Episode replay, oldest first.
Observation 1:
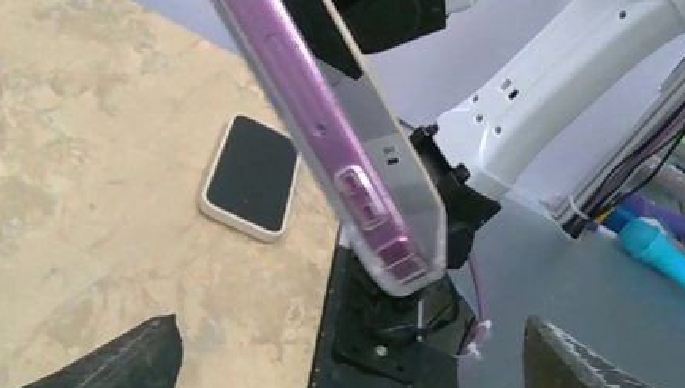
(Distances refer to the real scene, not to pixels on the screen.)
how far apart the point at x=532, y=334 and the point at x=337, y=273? 45.2 cm
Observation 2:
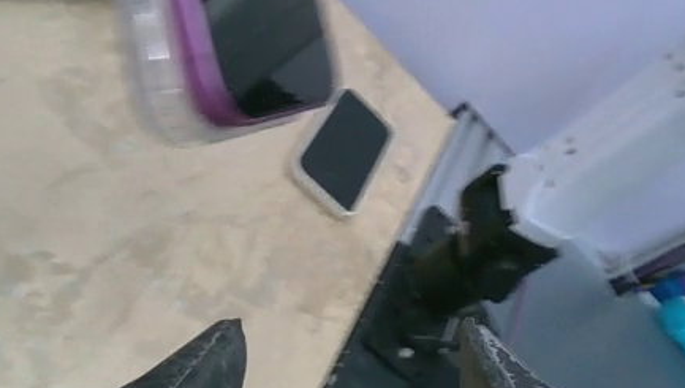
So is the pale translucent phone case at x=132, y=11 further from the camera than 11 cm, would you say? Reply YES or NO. YES
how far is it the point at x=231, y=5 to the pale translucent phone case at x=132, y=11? 2.4 cm
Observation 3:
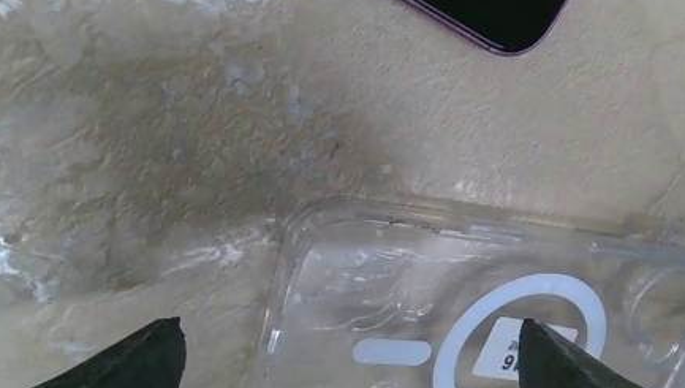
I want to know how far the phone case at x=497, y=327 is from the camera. 19.3 cm
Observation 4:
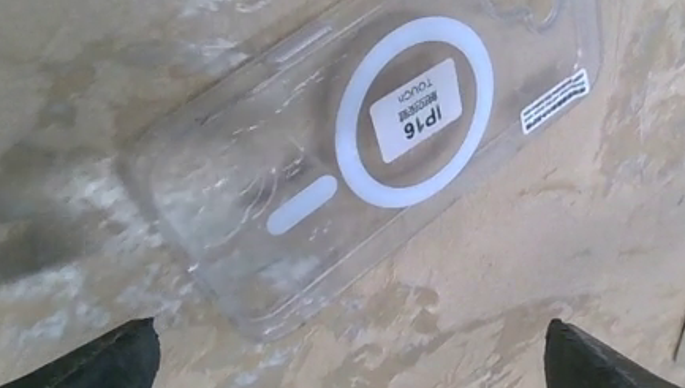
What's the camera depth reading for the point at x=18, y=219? 15.4 cm
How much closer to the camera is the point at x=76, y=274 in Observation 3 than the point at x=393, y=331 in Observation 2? 41.5 cm
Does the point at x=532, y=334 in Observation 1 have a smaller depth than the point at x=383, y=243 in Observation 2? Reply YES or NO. YES
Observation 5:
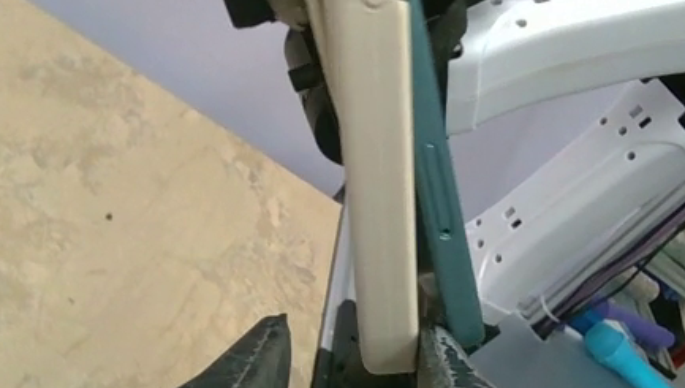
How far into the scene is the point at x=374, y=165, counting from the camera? 12.6 cm
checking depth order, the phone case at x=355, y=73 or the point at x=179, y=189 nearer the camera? the phone case at x=355, y=73
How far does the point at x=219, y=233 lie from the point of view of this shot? 62.5 cm
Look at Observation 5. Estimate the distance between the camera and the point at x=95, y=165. 58.9 cm
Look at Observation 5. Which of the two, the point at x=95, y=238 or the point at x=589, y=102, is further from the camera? the point at x=589, y=102
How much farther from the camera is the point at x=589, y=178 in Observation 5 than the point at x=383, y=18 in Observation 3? 28.1 cm
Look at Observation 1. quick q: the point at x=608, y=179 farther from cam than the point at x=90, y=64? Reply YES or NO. YES
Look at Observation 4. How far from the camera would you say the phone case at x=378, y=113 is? 19.2 cm
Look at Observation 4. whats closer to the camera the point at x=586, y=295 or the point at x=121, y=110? the point at x=121, y=110
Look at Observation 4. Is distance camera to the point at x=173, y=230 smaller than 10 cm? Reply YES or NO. NO
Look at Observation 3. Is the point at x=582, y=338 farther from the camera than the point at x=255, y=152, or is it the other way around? the point at x=582, y=338
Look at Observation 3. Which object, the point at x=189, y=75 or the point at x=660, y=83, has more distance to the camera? the point at x=660, y=83
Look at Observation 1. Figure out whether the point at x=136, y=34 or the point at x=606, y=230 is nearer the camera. the point at x=136, y=34
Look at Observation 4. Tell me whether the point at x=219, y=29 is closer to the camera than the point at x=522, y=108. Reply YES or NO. YES
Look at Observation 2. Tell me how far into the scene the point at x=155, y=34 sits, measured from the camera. 13.9 cm
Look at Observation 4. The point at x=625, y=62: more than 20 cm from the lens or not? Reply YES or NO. YES
